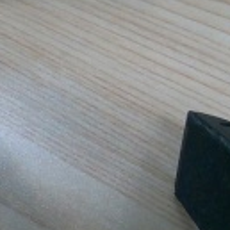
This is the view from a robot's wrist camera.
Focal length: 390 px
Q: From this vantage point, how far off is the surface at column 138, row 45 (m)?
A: 0.136 metres
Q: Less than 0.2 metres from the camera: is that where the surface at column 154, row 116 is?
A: Yes
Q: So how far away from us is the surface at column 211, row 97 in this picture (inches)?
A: 5.1 inches
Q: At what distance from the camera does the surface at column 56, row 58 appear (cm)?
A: 12.8 centimetres
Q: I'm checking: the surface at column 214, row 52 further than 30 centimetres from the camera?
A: No
